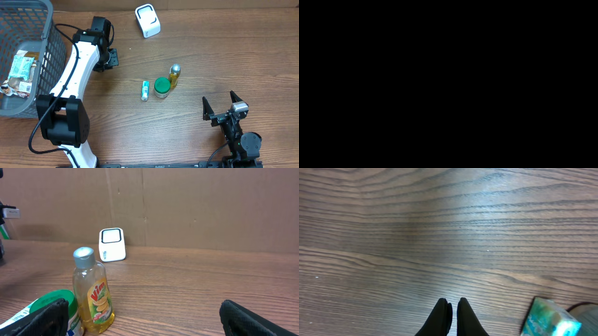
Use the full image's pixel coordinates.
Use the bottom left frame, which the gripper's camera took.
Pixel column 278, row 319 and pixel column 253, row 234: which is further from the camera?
pixel column 253, row 234
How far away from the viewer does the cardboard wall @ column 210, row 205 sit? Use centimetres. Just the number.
53.2
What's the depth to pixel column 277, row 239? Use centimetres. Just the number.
52.6
